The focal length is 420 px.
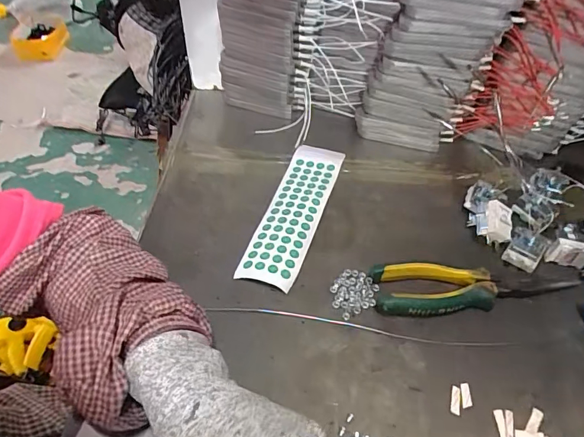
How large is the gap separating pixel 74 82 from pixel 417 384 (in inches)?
92.36

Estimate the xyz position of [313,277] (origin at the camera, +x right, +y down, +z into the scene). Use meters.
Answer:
(0.021, 0.057, 0.396)

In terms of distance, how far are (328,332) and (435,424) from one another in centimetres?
10.6

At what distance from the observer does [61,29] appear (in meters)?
2.364

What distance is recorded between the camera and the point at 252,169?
507 mm

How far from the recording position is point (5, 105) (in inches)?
77.71

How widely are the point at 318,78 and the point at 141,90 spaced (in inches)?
29.08

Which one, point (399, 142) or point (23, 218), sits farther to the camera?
point (399, 142)

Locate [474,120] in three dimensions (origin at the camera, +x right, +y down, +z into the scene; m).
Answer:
(0.236, -0.127, 0.538)

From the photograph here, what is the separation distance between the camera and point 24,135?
1857 millimetres

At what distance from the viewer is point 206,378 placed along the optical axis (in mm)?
243

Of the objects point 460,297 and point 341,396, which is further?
point 460,297

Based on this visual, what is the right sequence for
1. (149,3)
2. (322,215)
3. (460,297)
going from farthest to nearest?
(149,3) > (322,215) > (460,297)

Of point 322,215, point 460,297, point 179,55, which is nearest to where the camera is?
point 460,297

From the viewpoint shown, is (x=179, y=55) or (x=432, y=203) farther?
(x=179, y=55)

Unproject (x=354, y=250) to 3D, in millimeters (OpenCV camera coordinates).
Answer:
(63, 33, 421)

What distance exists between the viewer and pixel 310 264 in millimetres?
406

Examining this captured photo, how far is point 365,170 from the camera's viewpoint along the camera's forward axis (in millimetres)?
512

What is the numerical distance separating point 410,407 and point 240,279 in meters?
0.181

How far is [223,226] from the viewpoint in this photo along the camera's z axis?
1.462 feet

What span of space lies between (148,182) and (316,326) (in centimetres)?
143.4

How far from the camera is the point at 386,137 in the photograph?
1.812ft

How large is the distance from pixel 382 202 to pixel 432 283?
11.7cm
